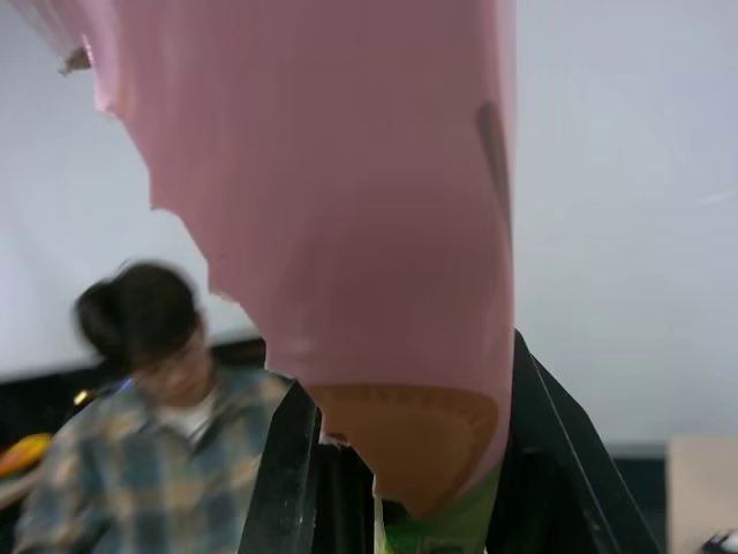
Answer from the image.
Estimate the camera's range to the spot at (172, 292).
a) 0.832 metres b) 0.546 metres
a

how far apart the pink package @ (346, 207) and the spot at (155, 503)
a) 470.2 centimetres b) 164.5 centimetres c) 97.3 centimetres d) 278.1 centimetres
c

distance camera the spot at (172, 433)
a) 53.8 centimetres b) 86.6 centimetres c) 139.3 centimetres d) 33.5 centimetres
b

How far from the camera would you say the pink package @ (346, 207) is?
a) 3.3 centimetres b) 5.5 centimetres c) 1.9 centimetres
b

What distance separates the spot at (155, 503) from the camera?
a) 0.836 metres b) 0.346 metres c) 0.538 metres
a

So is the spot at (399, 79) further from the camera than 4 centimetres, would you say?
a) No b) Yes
b

